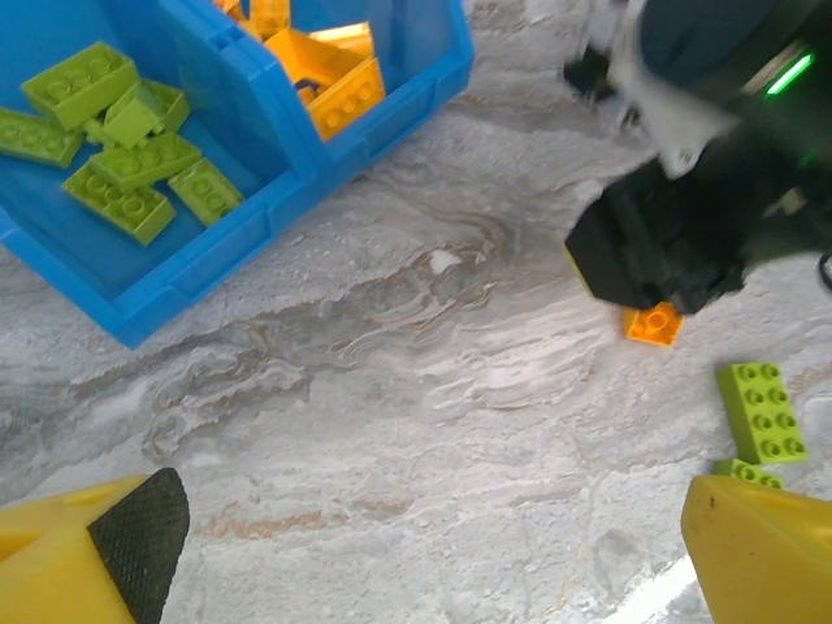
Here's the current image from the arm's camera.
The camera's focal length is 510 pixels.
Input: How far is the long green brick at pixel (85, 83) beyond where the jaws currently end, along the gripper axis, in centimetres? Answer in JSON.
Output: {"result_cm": 29.9}
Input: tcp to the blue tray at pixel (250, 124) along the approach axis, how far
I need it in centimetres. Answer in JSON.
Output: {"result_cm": 26.4}
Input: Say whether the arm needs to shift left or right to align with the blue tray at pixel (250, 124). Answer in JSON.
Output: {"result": "left"}
